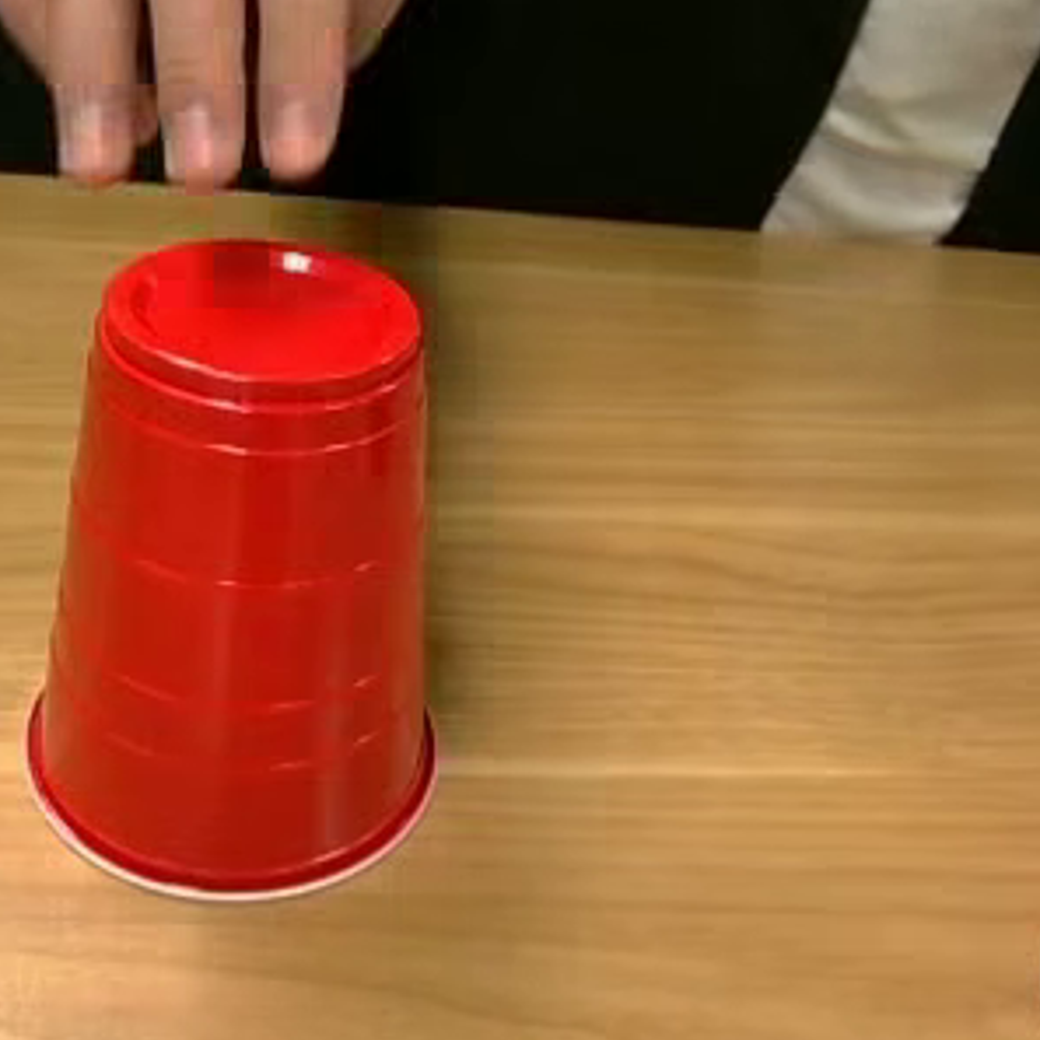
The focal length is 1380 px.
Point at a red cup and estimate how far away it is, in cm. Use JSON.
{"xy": [229, 719], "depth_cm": 26.2}
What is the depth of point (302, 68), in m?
0.260
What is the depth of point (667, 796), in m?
0.322
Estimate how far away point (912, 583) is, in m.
0.412
